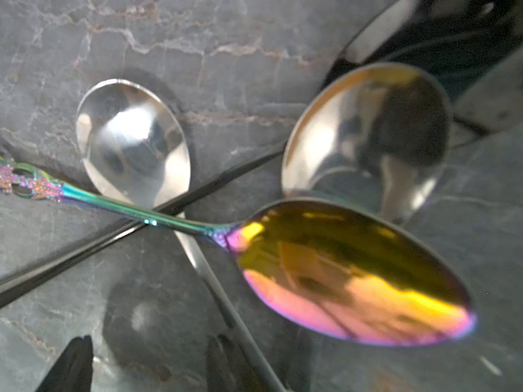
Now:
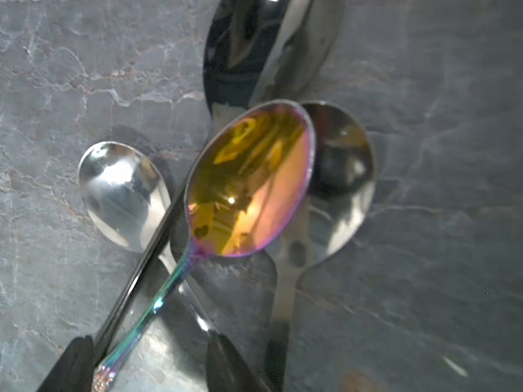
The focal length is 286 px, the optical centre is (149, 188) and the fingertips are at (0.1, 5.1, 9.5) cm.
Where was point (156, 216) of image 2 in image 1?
[174, 180]
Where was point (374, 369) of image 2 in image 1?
[407, 367]
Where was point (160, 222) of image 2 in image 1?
[179, 194]
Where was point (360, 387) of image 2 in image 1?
[390, 385]
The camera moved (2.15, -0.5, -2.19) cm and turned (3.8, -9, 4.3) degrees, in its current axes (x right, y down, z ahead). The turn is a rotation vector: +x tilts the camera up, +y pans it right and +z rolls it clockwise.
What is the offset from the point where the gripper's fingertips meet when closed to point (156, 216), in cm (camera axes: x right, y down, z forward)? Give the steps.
Match in image 1: (174, 180)
Lens distortion: small
With the camera's turn undone = (174, 180) rotated by (-3.8, 9, -4.3) degrees = (220, 195)
Parallax in x = 220 − 156 = 64 px
Pixels from centre = 220 − 149 = 71 px
Depth = (focal length × move right − pixels from centre × move ahead) / parallax = (286 × 2.15 − 71 × (-2.19)) / 64 = (614.9 − (-155.49)) / 64 = 770.39 / 64 = 12.0 cm
Right of the camera = (x − centre x) × depth / focal length = (156 − 149) × 12.0 / 286 = 0.3 cm
Down from the camera = (y − centre y) × depth / focal length = (216 − 188) × 12.0 / 286 = 1.2 cm
Offset = (right, down, depth) − fingertips = (0.3, 1.2, 12.0) − (0.1, 5.1, 9.5) = (0.2, -3.9, 2.5) cm
Is that point where the fingertips would close? no
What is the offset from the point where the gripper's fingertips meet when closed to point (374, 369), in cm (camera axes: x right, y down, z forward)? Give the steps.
Match in image 1: (407, 367)
Lens distortion: small
With the camera's turn undone = (407, 367) rotated by (-3.8, 9, -4.3) degrees = (538, 406)
Parallax in x = 538 − 374 = 164 px
Pixels from centre = 538 − 149 = 389 px
Depth = (focal length × move right − pixels from centre × move ahead) / parallax = (286 × 2.15 − 389 × (-2.19)) / 164 = (614.9 − (-851.91)) / 164 = 1466.81 / 164 = 8.9 cm
Right of the camera ≈ 7.1 cm
Down from the camera ≈ 5.3 cm
Offset = (right, down, depth) − fingertips = (7.1, 5.3, 8.9) − (0.1, 5.1, 9.5) = (7.0, 0.2, -0.6) cm
Is that point where the fingertips would close? no
